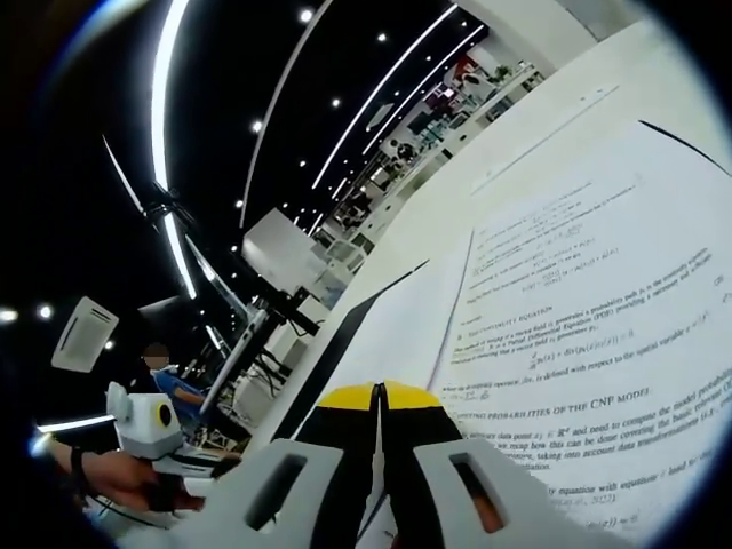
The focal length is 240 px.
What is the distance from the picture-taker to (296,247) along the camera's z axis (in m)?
4.502

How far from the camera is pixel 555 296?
0.085 meters

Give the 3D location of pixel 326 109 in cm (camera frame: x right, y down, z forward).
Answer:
(-87.3, -308.9, 351.9)

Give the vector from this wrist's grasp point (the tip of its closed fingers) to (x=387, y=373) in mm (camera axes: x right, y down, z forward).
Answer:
(5, 7, 45)

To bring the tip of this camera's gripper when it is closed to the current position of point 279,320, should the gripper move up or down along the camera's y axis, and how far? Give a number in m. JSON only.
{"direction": "down", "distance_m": 0.042}

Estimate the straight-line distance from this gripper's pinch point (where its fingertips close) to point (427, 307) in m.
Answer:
0.088

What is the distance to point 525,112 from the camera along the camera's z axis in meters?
0.376

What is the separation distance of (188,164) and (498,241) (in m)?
3.436

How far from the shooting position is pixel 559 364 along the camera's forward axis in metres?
0.065

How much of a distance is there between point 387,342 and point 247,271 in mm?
504

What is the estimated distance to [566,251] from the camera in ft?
0.308

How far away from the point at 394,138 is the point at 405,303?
241.15 inches

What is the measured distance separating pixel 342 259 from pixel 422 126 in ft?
12.821

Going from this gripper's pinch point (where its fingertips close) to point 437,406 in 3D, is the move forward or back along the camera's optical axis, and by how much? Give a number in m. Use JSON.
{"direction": "back", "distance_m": 0.042}

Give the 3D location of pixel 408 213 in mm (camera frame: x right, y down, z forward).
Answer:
(102, -201, 704)

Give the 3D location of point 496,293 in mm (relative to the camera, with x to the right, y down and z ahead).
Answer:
(69, 7, 124)

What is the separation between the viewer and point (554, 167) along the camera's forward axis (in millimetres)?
161

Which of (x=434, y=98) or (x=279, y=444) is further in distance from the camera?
(x=434, y=98)

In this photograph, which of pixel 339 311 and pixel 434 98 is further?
pixel 434 98

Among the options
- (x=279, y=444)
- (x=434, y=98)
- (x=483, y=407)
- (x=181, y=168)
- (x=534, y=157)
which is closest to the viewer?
(x=279, y=444)

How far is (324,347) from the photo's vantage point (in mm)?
421

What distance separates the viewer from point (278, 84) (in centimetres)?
192.3

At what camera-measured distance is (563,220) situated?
0.108m

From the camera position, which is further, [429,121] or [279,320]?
[429,121]

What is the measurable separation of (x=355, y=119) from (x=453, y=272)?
212.91 inches

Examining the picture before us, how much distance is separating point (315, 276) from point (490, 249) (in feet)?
14.305

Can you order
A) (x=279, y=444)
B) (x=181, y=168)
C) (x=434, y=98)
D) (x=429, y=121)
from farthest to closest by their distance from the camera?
(x=429, y=121) → (x=434, y=98) → (x=181, y=168) → (x=279, y=444)
